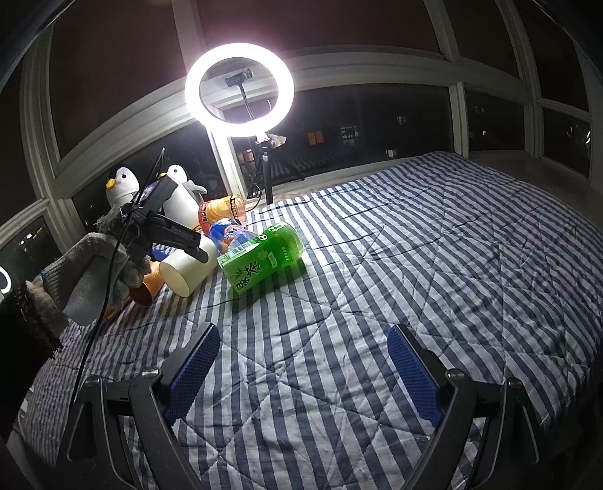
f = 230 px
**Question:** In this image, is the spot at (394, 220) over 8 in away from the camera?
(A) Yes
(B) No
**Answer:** A

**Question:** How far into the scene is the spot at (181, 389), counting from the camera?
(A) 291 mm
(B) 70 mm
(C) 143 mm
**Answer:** B

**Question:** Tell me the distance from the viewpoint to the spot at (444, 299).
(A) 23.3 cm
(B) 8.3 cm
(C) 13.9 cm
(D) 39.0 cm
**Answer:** A

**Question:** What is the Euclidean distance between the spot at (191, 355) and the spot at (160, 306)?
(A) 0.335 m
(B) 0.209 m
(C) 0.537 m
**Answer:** A

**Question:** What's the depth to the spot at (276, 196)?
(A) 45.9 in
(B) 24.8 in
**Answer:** B

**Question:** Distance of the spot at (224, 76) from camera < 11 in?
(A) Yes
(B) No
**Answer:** B

